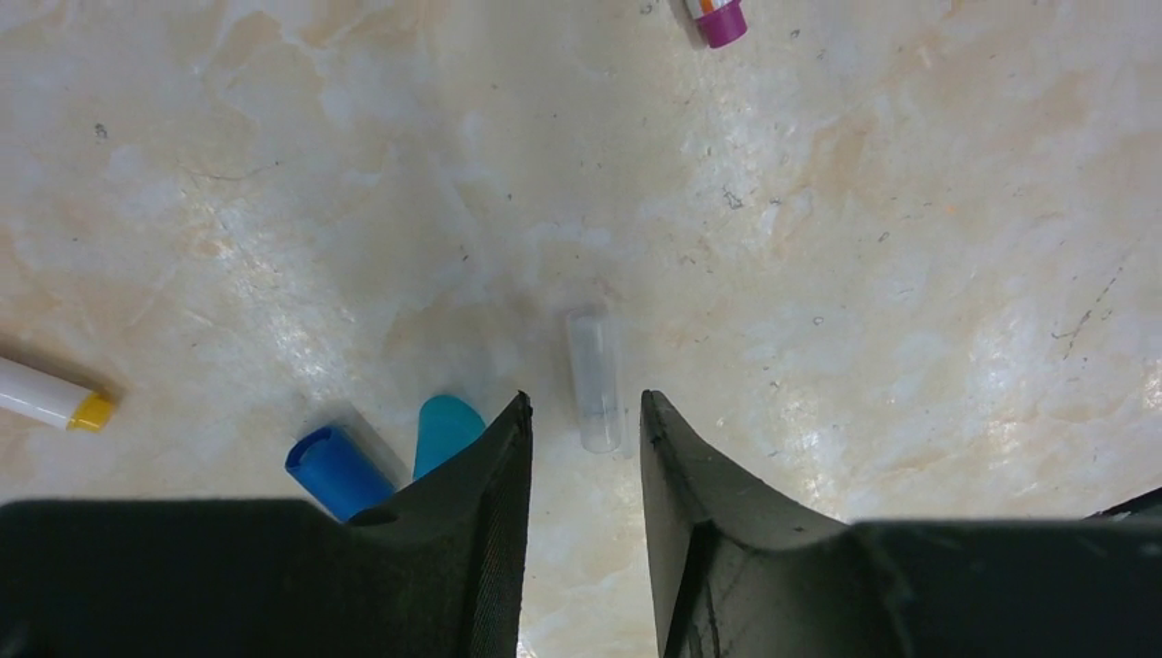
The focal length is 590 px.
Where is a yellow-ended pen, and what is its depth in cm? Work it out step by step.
Pixel: (48, 398)
Opposite edges: (45, 422), (59, 377)
Size in pixels = sqrt((59 - 45)**2 + (422 - 377)**2) = 47 px
True size ~ 1.0 cm
Depth = focal length * true size / size in pixels = 590 * 1.0 / 47 = 12.6 cm
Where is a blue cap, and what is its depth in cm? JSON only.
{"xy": [335, 470], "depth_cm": 14.9}
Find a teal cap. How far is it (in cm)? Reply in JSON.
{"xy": [446, 428], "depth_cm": 15.1}
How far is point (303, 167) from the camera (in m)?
0.13
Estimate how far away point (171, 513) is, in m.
0.03
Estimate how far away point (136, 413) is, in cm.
14.6
